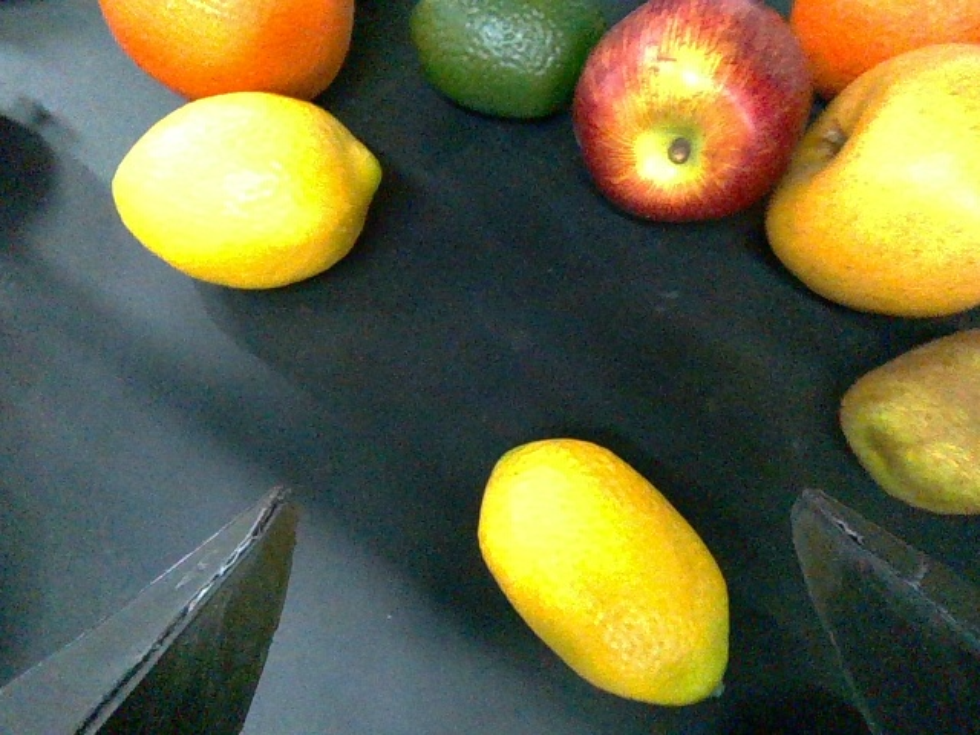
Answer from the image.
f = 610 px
(1) What's the minimum gripper opening that fits around the lemon, in centimeters? No need to be exact.
Solution: The lemon is approximately 5 cm in width.
(2) How long is the lemon in reality, in centimeters? No need to be exact.
Solution: Measured along its longest side, the lemon is about 9 cm.
(3) Looking at this photo, is the lemon or the pear farther from where the picture was taken?
Solution: Between the lemon and the pear, the more distant from the lens is the pear.
